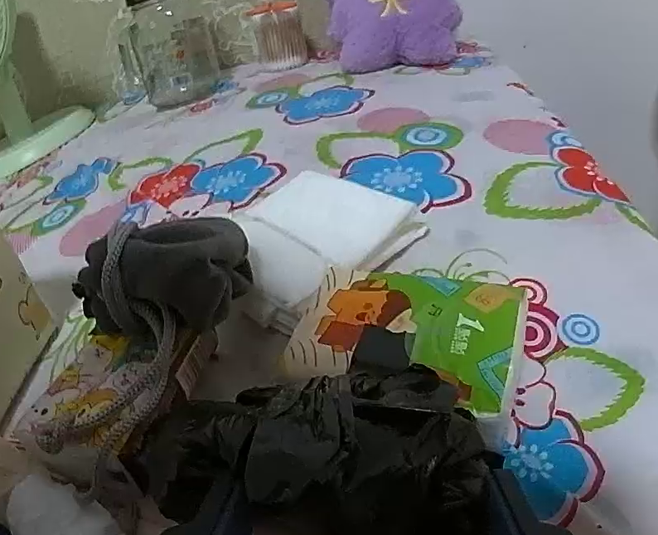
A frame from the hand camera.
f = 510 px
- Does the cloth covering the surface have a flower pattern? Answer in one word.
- Yes
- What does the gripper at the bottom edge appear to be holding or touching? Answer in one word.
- Bag
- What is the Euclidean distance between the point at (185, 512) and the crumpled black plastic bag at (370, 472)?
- 55mm
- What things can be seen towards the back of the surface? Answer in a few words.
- Fan base, glass jar, cotton swabs, purple plush
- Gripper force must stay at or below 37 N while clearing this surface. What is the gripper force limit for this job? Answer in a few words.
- 37 N
